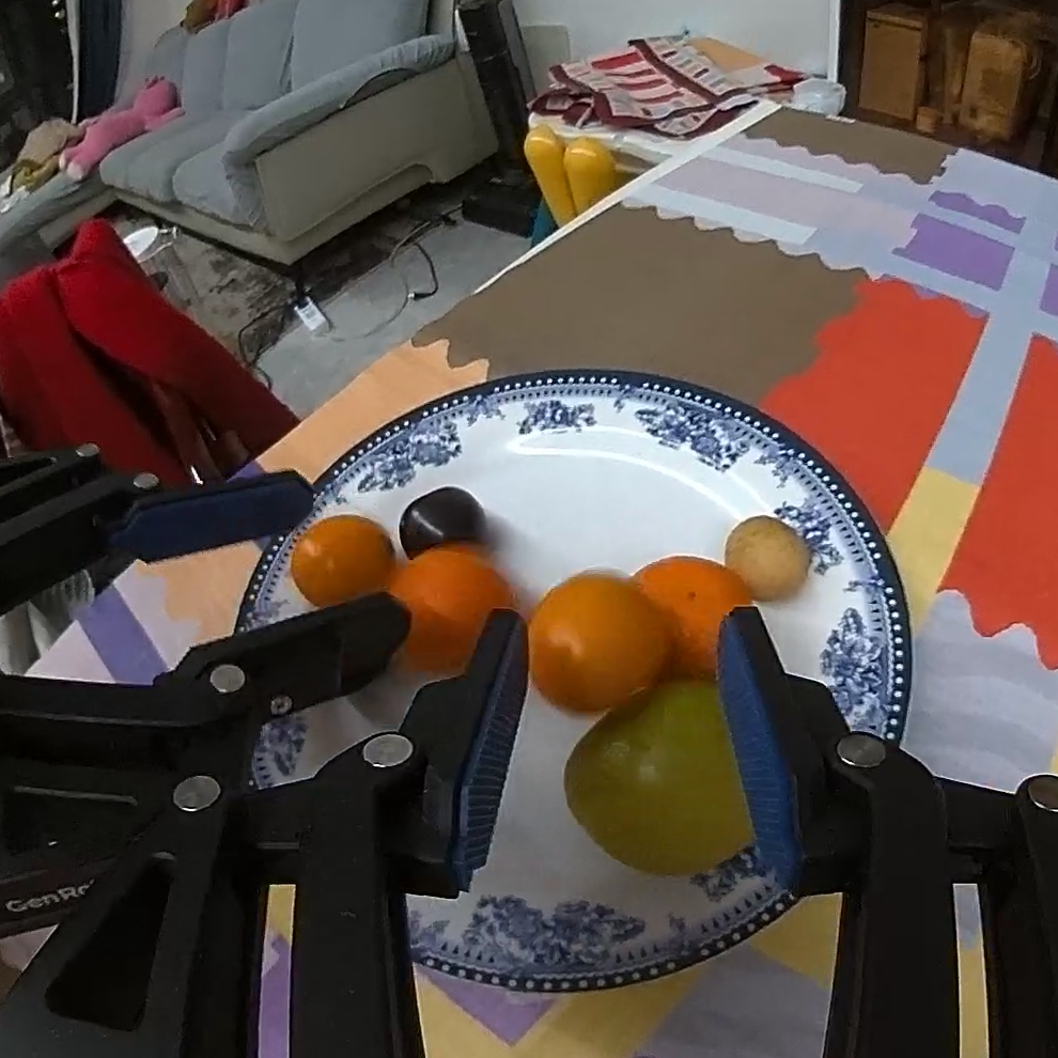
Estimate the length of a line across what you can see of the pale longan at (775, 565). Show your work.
Actual size ≈ 2.8 cm
Endpoints: (740, 522), (797, 593)
Size in the image = sqrt((797 - 740)^2 + (593 - 522)^2) = 91 px
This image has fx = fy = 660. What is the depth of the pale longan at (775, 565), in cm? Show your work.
Depth = focal length * actual size / size in the image = 660 * 2.8 / 91 = 20.3 cm
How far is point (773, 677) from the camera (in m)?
0.094
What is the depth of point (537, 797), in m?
0.165
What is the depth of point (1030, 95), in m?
0.900
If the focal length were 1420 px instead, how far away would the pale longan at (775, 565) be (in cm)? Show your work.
Depth = focal length * actual size / size in the image = 1420 * 2.8 / 91 = 43.7 cm
